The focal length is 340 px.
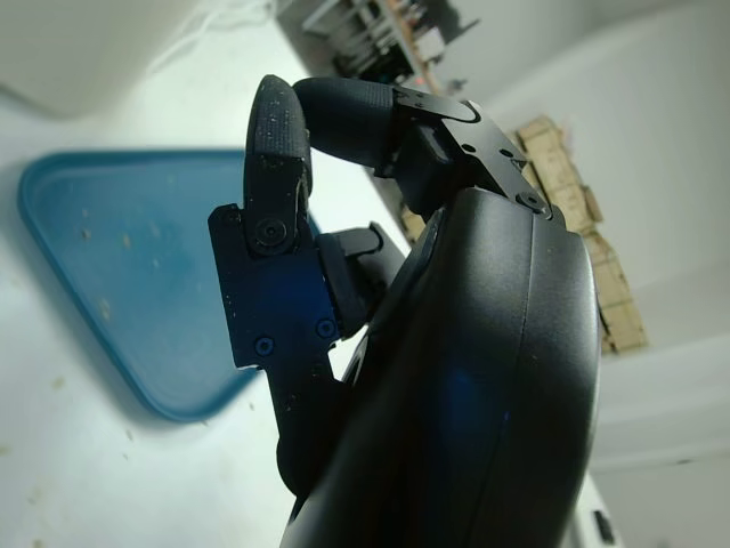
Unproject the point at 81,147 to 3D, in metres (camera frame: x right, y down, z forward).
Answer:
(-0.161, -0.072, 0.200)

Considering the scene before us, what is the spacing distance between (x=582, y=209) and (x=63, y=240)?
125.80 inches

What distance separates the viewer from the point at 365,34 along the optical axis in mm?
3093

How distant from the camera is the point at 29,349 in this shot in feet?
0.488

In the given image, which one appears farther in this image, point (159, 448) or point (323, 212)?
point (323, 212)

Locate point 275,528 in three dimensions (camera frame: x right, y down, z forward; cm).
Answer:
(-5.1, 16.5, 21.8)

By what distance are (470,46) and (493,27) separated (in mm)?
213

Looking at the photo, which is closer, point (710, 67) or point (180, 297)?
point (180, 297)

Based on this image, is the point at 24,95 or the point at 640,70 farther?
the point at 640,70

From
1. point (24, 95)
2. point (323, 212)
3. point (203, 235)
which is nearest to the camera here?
point (24, 95)

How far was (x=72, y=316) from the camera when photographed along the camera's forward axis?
0.547 feet

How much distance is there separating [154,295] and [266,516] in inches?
6.08

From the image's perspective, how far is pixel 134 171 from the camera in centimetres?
21.9

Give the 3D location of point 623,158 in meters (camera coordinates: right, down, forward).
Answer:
(2.169, -0.905, 2.756)

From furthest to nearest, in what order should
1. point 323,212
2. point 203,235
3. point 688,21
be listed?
point 688,21 → point 323,212 → point 203,235

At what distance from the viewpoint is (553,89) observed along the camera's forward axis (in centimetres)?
281.3

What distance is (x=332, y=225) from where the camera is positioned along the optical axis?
44.0cm

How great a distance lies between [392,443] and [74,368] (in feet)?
0.577

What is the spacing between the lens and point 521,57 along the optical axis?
284.3 centimetres

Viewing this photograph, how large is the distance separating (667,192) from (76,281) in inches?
147.30

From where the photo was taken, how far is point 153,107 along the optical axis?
0.842ft

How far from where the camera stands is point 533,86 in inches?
112.54

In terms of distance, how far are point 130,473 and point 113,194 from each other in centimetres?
15.2
